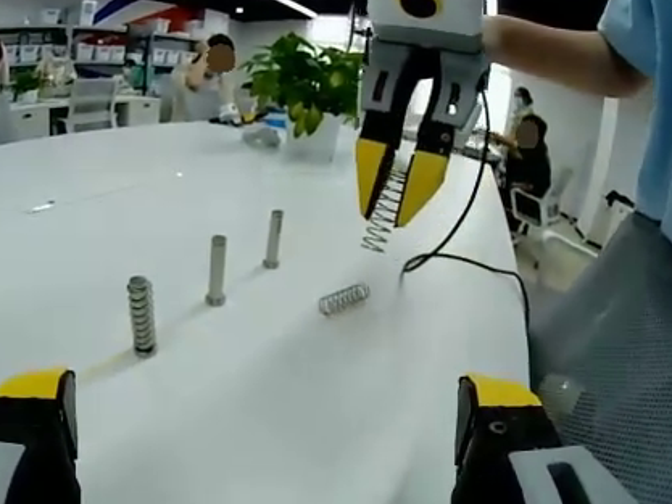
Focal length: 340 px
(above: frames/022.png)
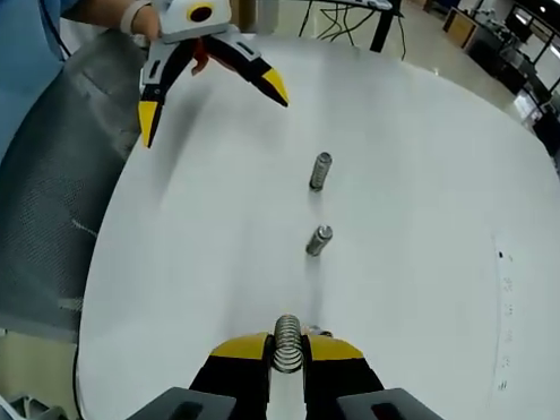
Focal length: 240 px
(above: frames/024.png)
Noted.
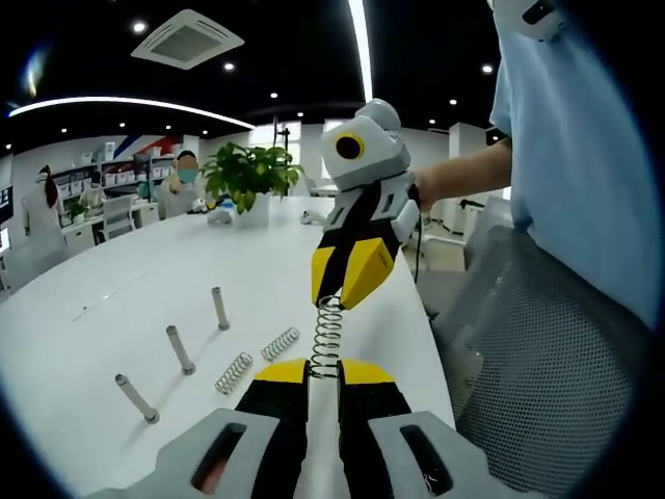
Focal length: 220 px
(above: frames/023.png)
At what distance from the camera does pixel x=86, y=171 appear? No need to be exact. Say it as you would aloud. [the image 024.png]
Two hundred forty-nine millimetres

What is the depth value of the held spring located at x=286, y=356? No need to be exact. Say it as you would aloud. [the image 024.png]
Ninety-eight millimetres

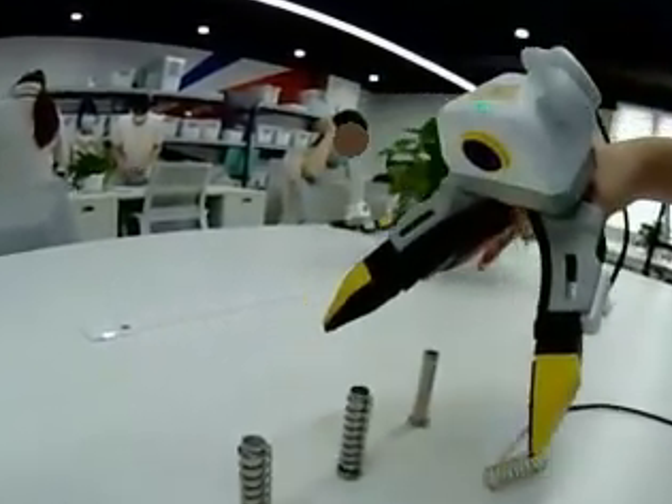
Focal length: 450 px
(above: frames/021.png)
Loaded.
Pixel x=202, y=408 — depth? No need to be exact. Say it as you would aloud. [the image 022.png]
One hundred seventy-three millimetres

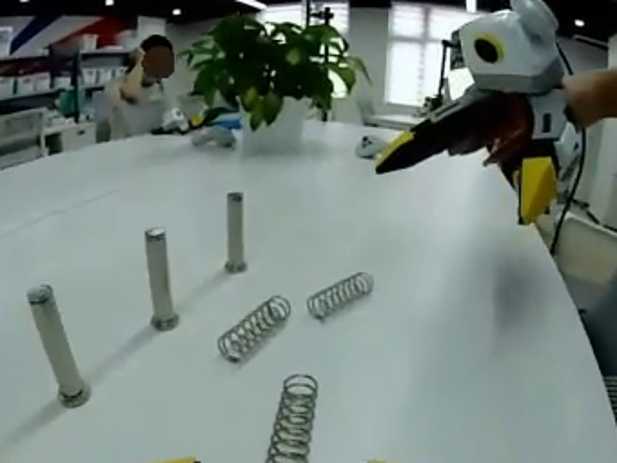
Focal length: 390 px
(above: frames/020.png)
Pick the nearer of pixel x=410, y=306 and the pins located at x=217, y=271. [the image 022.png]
The pins located at x=217, y=271

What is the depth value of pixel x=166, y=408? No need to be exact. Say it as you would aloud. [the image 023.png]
One hundred twenty-eight millimetres

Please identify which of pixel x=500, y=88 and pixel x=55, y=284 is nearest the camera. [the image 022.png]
Pixel x=55, y=284

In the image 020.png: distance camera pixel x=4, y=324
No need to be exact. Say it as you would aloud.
One hundred ninety millimetres

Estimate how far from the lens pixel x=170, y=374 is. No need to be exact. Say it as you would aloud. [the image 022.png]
One hundred eighty-seven millimetres

